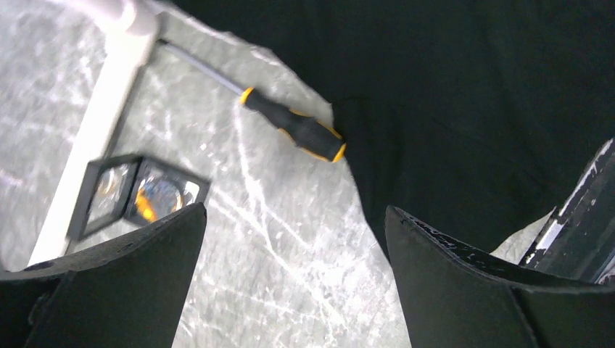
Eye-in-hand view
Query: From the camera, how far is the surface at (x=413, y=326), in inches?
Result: 4.3 inches.
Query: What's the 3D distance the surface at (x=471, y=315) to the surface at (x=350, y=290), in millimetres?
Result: 257 millimetres.
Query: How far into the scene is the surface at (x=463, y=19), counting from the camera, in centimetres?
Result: 26.6 centimetres.
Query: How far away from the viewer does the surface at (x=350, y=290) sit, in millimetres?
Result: 313 millimetres.
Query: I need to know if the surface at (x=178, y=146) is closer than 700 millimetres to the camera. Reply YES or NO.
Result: YES.
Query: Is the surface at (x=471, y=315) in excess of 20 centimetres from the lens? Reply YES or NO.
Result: NO.
